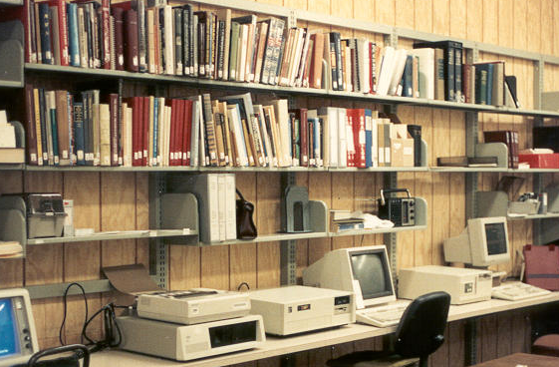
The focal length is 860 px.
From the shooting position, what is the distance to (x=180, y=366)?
3300mm

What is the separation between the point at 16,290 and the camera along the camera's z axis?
3220 mm

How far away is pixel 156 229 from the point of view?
400 centimetres

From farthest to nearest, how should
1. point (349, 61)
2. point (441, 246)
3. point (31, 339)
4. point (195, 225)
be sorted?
point (441, 246) → point (349, 61) → point (195, 225) → point (31, 339)

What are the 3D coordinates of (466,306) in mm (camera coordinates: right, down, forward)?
(1052, 691, 4791)

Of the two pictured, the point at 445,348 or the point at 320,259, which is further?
the point at 445,348

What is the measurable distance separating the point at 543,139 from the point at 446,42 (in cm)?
145

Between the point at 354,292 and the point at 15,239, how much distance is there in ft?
5.53

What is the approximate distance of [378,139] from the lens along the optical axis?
471 cm

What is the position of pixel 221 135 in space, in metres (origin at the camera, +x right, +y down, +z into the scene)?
(-0.26, -0.22, 3.92)

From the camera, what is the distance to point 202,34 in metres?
3.82

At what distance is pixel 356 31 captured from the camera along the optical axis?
506 centimetres

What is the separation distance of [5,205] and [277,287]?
5.18ft

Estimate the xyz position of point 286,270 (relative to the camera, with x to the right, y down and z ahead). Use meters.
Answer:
(0.04, 0.47, 4.61)

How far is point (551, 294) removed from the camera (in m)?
5.33

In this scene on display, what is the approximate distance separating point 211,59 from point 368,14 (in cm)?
157

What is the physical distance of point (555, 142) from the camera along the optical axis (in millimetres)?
6114

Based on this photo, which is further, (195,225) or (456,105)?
(456,105)

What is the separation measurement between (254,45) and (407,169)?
1267 millimetres

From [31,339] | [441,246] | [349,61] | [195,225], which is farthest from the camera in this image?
[441,246]

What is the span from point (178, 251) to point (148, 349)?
29.6 inches

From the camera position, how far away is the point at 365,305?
14.9 ft

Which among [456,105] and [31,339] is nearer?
[31,339]
